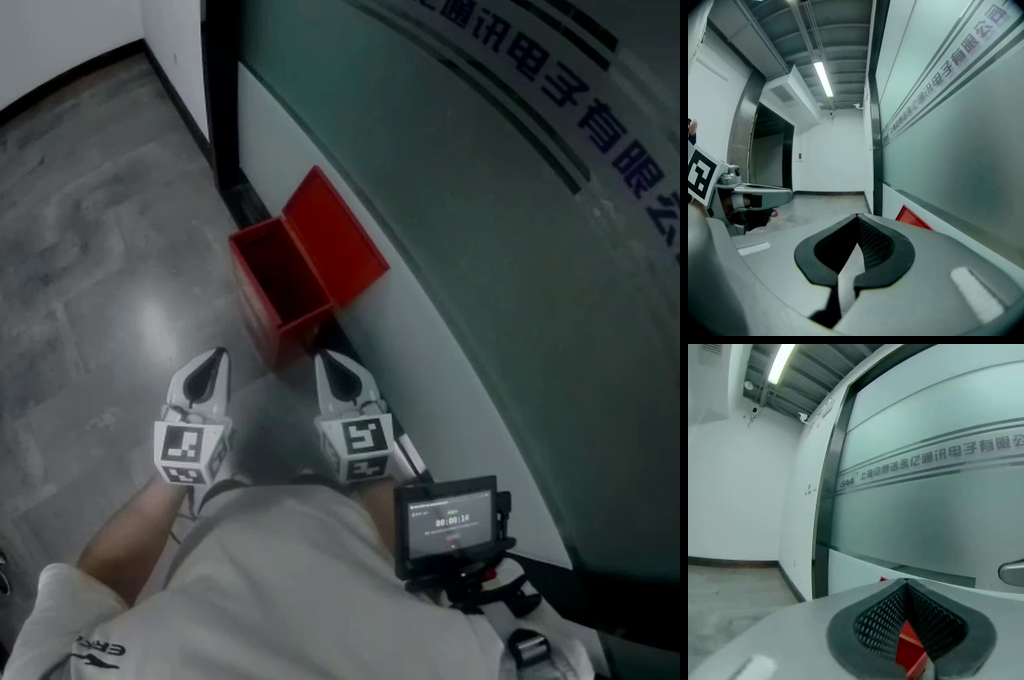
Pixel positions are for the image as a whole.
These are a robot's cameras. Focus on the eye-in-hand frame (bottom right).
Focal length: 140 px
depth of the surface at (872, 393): 99 cm
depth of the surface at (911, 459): 59 cm
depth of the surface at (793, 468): 225 cm
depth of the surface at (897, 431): 68 cm
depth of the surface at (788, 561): 181 cm
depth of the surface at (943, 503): 44 cm
